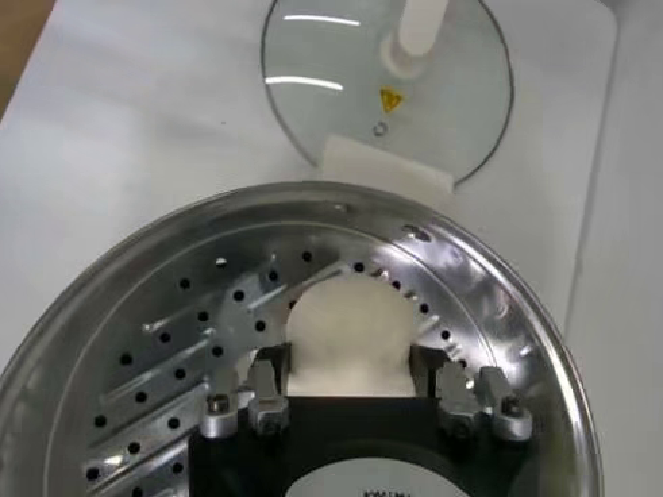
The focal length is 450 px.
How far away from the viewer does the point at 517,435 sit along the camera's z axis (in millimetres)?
145

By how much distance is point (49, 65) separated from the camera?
16.54 inches

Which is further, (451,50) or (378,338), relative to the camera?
(451,50)

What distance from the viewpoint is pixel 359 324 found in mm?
232

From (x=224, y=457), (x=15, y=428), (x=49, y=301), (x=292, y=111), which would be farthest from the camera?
(x=292, y=111)

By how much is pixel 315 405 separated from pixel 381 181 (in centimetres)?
13.3

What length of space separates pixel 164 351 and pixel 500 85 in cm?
46.1

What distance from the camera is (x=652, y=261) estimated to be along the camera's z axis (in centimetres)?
41.7

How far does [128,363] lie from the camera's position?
256 millimetres

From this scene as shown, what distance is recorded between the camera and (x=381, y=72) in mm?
488

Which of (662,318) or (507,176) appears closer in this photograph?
(662,318)

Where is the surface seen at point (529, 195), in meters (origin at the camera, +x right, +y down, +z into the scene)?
(0.224, -0.060, 0.505)

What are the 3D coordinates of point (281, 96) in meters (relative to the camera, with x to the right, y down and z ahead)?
(-0.051, -0.156, 0.461)

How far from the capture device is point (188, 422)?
255 millimetres

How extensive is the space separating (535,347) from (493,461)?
116mm

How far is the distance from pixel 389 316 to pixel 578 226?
379 mm

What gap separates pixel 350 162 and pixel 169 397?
16.9 centimetres

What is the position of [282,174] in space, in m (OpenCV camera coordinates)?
(-0.048, -0.073, 0.447)

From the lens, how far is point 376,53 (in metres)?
0.49

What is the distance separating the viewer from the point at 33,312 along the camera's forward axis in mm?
383

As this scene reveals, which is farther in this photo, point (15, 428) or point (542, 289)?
point (542, 289)

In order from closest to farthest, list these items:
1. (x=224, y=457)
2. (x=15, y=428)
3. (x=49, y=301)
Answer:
(x=224, y=457) → (x=15, y=428) → (x=49, y=301)
